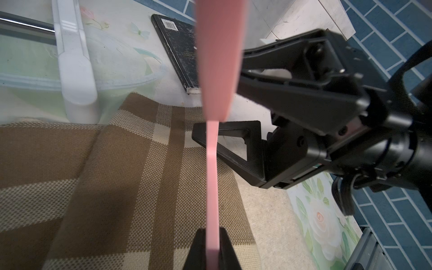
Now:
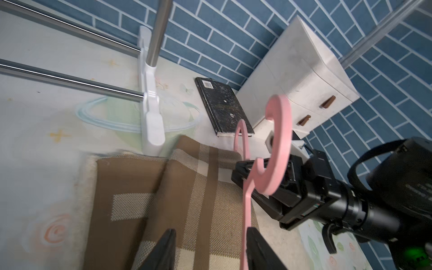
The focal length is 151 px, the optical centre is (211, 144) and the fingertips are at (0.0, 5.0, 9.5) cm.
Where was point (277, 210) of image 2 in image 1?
[259, 176]
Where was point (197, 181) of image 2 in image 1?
[153, 152]
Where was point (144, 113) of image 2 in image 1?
[56, 57]
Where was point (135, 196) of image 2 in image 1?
[42, 187]
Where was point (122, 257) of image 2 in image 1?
out of view
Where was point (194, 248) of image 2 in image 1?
[148, 247]
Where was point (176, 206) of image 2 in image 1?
[116, 192]
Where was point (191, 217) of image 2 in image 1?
[144, 203]
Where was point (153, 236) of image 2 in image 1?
[64, 249]
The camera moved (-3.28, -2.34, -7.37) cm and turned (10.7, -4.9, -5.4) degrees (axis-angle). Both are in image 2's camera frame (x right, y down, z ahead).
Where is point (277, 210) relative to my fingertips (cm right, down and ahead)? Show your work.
Match in image 1: (259, 176)
Lens distortion: small
Without the rotation = (259, 176) rotated by (-10.7, 4.9, 5.4) degrees = (272, 214)
Disparity in x = 272 - 277 = -5 px, too small to triangulate
Depth ≈ 19.0 cm
Right of the camera ≈ 8.4 cm
Down from the camera ≈ 7.8 cm
From the fingertips = (right, down, depth) - fingertips = (8.4, 7.8, 19.0) - (0.0, 5.0, 9.5) = (8.4, 2.8, 9.5) cm
Between the fingers? no
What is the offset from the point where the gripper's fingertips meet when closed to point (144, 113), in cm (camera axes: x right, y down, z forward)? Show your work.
Match in image 1: (56, 57)
Lens distortion: small
Without the rotation = (56, 57) rotated by (-10.7, 4.9, 5.4) degrees = (98, 85)
Disparity in x = 98 - 144 = -46 px
Pixels from centre = 98 - 211 = -113 px
Depth = (focal length * move right - pixels from centre * move ahead) / disparity = (151 * (-3.28) - (-113) * (-7.37)) / (-46) = (-495.28 - 832.81) / (-46) = -1328.09 / (-46) = 28.9 cm
Right of the camera ≈ -12.7 cm
Down from the camera ≈ -5.5 cm
From the fingertips = (right, down, depth) - fingertips = (-12.7, -5.5, 28.9) - (0.0, 5.0, 9.5) = (-12.7, -10.5, 19.4) cm
Between the fingers? no
